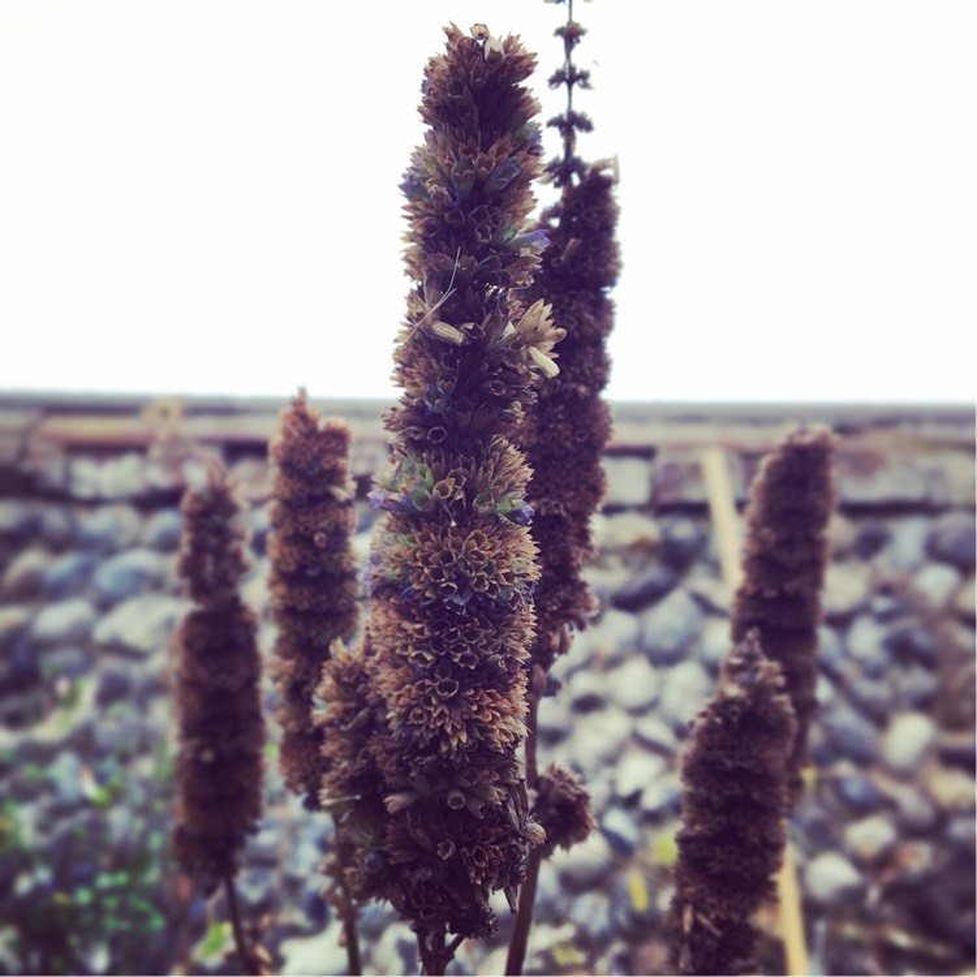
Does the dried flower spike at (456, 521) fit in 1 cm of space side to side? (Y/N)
N
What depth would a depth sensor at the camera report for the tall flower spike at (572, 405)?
21.5 cm
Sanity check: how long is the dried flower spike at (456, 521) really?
14.0 cm
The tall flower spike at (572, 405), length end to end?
8.5 cm
